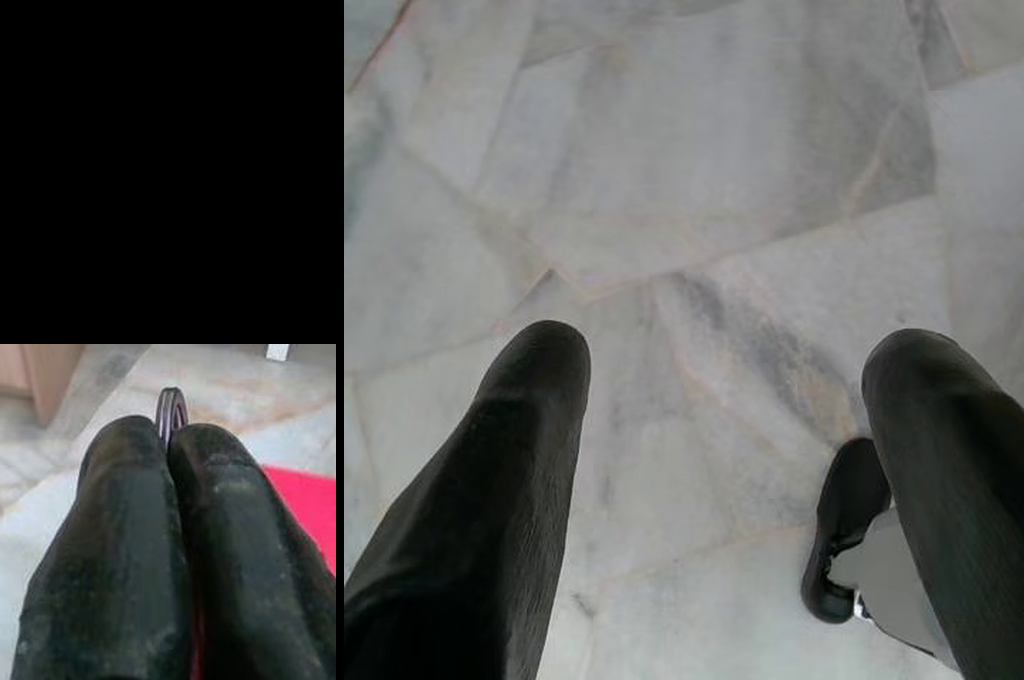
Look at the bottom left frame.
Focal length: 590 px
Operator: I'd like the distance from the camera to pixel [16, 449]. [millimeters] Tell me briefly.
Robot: Depth: 969 millimetres.
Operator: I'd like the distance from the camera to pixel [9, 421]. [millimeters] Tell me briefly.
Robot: Depth: 1002 millimetres.
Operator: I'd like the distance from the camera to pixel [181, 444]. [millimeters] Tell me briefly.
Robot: Depth: 85 millimetres.
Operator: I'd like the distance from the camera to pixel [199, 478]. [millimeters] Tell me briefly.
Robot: Depth: 73 millimetres.
